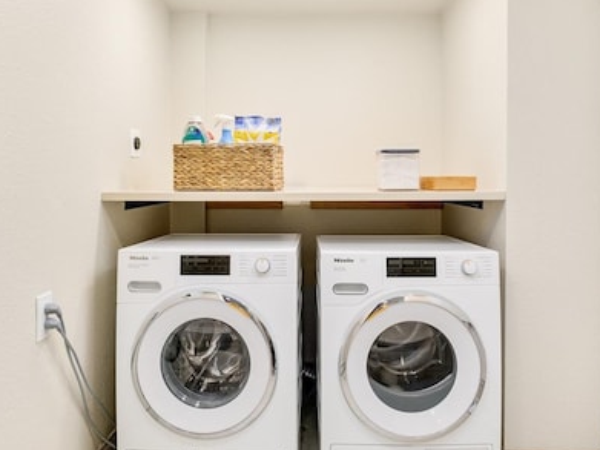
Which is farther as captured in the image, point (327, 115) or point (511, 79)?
point (327, 115)

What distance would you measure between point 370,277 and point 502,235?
58cm

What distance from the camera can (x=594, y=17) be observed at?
170cm

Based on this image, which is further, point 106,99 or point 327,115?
point 327,115

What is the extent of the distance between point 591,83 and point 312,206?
1.50 meters

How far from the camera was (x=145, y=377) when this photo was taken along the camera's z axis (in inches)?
67.9

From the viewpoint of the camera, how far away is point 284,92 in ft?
8.83

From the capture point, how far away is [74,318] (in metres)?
1.67

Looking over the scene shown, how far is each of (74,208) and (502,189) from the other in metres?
1.58

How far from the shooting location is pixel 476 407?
5.51ft

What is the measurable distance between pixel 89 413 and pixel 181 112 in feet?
5.28

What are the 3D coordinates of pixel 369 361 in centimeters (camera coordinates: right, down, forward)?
(27, 52, 181)

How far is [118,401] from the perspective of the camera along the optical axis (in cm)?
175

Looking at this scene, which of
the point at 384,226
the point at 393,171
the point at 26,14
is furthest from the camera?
the point at 384,226

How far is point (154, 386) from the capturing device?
68.1 inches

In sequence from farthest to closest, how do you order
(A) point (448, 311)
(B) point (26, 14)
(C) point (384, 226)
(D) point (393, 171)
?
(C) point (384, 226) > (D) point (393, 171) > (A) point (448, 311) > (B) point (26, 14)

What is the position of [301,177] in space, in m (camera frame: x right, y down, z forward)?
(0.01, -0.29, 2.74)

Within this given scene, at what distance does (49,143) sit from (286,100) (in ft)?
4.86

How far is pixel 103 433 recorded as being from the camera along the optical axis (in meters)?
1.92

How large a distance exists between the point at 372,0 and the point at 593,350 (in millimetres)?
1957

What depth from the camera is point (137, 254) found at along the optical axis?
1721 mm

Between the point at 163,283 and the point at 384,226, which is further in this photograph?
the point at 384,226

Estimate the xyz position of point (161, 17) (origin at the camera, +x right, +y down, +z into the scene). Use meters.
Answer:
(-0.74, -1.12, 2.48)
